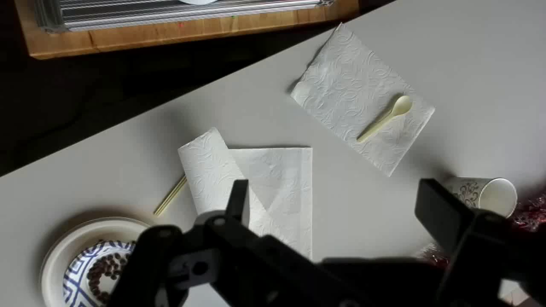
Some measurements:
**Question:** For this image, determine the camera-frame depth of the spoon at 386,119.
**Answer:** 645 mm

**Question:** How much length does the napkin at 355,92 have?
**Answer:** 277 mm

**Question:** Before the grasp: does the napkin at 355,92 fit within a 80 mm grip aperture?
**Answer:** no

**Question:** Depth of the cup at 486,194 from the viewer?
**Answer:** 634 mm

